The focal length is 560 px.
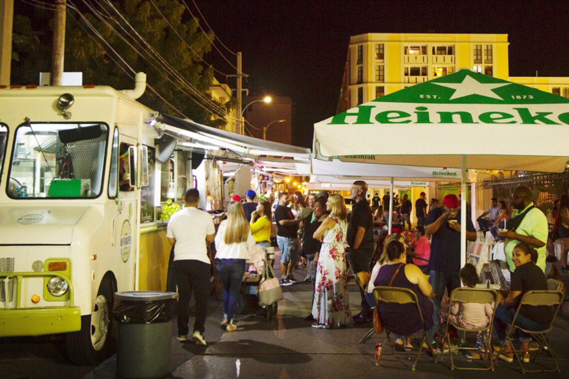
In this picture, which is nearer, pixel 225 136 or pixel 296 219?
pixel 225 136

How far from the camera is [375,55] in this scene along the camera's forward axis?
78062 mm

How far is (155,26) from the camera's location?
21953 millimetres

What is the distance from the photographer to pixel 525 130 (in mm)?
5035

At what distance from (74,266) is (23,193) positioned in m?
1.36

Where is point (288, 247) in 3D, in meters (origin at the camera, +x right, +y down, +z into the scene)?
(0.08, 1.25, 12.11)

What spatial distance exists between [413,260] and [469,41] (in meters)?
74.6

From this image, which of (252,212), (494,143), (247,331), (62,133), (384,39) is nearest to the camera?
(494,143)

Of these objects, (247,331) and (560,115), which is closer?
(560,115)

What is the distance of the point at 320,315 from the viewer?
7965 millimetres

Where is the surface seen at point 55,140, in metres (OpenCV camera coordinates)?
(-2.62, -0.56, 6.43)

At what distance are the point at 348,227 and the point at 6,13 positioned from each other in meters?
7.89

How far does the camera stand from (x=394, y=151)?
5.18 m

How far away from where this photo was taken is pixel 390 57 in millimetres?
77750

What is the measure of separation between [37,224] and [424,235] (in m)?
7.41

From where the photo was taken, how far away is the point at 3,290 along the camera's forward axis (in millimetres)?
5445

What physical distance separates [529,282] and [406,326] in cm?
143

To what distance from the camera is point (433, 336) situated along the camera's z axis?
697 centimetres

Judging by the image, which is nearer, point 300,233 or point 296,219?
point 296,219

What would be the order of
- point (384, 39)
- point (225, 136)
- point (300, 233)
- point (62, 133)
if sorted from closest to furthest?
point (62, 133) < point (225, 136) < point (300, 233) < point (384, 39)

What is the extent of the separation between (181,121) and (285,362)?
4.09 meters

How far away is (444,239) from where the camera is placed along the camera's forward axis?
712 centimetres

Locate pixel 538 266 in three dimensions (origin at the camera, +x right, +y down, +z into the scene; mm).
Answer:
(3101, 934, 6855)
